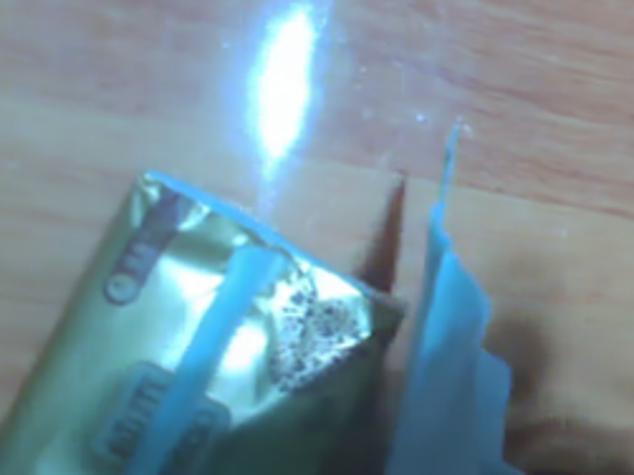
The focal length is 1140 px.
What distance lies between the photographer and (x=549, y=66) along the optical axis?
1.261ft

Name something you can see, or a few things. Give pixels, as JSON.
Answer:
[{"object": "napkin", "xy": [443, 370]}]

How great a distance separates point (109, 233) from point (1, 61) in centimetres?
8.4

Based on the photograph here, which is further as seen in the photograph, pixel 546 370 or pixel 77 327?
pixel 546 370

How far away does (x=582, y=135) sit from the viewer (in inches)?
15.18

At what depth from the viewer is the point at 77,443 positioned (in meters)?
0.315

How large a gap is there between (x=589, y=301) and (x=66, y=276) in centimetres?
17.3

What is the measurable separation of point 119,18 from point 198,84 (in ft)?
0.103

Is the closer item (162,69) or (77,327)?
(77,327)

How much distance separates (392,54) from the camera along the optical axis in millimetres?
381

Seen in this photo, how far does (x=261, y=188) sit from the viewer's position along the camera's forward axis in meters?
0.379

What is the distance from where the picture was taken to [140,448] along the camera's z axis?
0.316 m

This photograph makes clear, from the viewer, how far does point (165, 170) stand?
0.377 meters

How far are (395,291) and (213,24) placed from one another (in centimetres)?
10.5

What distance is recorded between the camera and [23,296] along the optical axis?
1.227 feet

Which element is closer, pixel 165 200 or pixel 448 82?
pixel 165 200

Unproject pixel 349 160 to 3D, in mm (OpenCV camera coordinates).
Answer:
(11, -26, 381)

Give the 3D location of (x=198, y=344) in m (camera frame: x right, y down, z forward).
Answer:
(-0.032, 0.029, 0.317)
